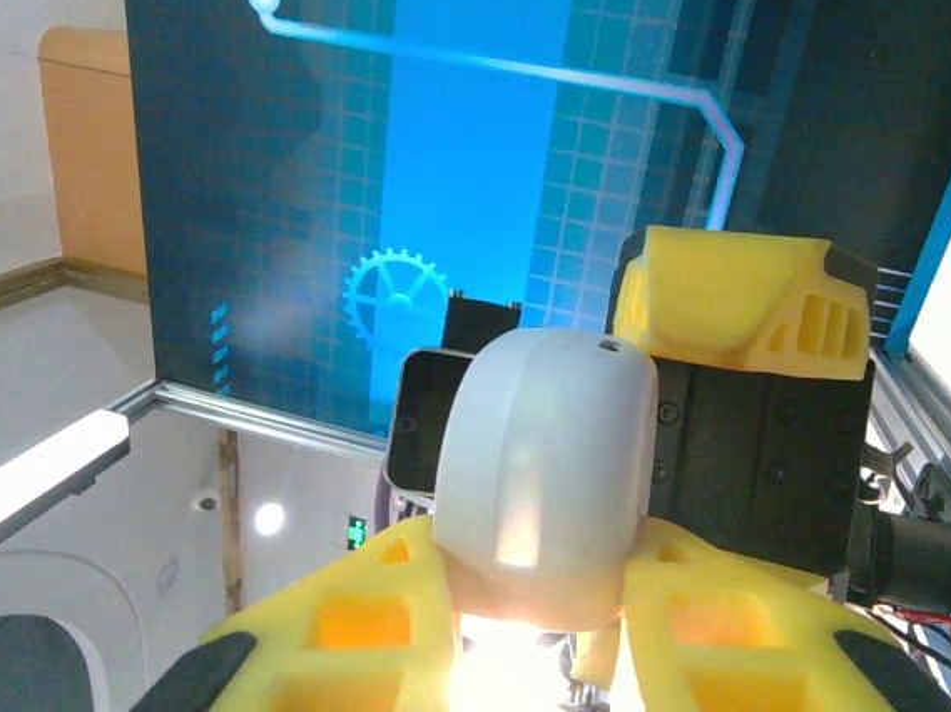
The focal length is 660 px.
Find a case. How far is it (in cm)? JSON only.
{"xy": [547, 480], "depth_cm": 8.2}
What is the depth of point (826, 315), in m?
0.123
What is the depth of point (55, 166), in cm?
206.7
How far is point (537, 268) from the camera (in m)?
0.785
